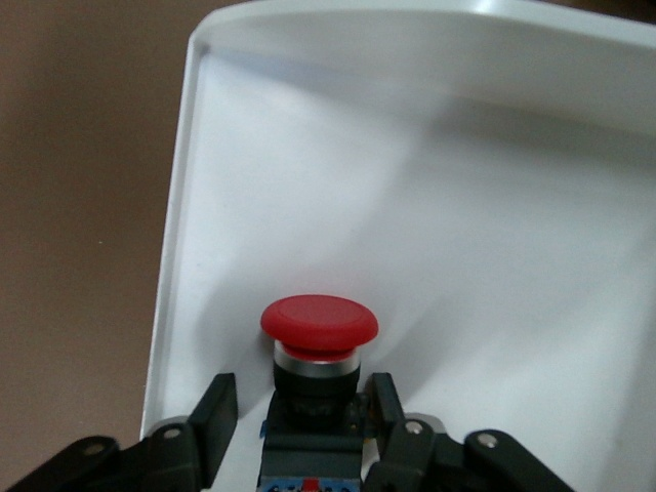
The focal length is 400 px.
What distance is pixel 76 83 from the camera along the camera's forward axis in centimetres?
20.5

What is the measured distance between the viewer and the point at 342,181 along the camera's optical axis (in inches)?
5.83

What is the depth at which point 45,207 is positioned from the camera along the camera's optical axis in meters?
0.21

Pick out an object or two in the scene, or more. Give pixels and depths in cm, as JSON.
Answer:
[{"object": "drawer", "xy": [179, 205], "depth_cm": 14.6}, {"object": "red-capped button", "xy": [319, 321], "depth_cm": 13.0}]

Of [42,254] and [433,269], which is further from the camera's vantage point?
[42,254]

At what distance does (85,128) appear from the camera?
0.680ft

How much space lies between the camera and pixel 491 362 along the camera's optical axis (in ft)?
0.53

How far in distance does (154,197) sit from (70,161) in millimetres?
48

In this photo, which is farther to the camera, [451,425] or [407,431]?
[451,425]

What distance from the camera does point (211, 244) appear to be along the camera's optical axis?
0.490ft

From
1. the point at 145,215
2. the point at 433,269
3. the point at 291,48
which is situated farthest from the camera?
the point at 145,215

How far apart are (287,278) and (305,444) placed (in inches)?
2.29

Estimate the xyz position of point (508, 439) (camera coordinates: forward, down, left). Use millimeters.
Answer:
(105, 51, -47)

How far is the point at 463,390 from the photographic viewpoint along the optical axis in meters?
0.16

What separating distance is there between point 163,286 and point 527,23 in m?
0.14

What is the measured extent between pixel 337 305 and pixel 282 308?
0.065 ft

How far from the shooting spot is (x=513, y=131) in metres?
0.15

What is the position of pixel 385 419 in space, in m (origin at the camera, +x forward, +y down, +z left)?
(0.123, 0.054, -0.017)
